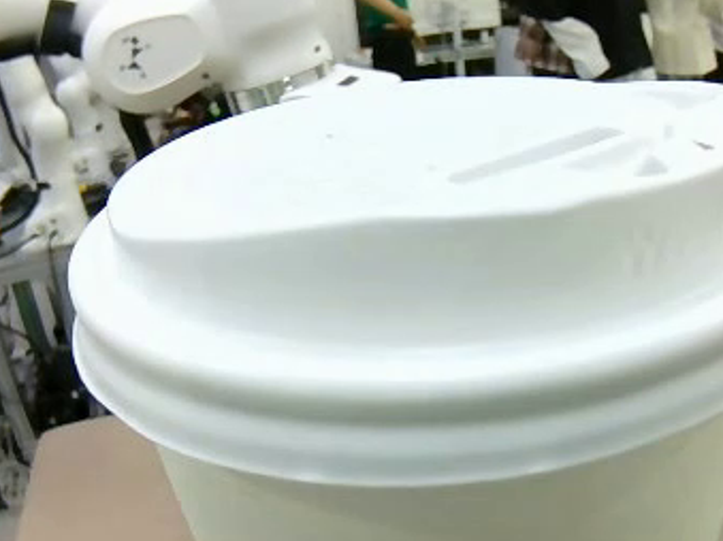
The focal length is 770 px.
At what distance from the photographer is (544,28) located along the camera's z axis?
2.959m

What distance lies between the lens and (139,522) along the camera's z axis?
2.475ft

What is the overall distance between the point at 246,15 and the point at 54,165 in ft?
5.737

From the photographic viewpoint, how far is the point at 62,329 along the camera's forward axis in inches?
98.95

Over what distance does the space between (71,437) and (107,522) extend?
0.672 ft

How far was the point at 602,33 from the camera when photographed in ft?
9.303

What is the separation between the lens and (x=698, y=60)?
3.124 metres

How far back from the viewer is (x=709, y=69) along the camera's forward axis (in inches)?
124.81

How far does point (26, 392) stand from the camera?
2348 millimetres

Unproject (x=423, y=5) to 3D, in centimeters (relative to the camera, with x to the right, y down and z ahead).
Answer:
(37.5, -169.9, 475.1)

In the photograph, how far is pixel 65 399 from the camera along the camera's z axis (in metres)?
2.327

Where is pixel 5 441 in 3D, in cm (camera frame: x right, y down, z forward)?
(-121.7, 56.3, 239.9)

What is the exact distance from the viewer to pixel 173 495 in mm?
793

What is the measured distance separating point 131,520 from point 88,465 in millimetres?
138

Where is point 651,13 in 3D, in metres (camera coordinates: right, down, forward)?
(1.247, -1.141, 3.102)
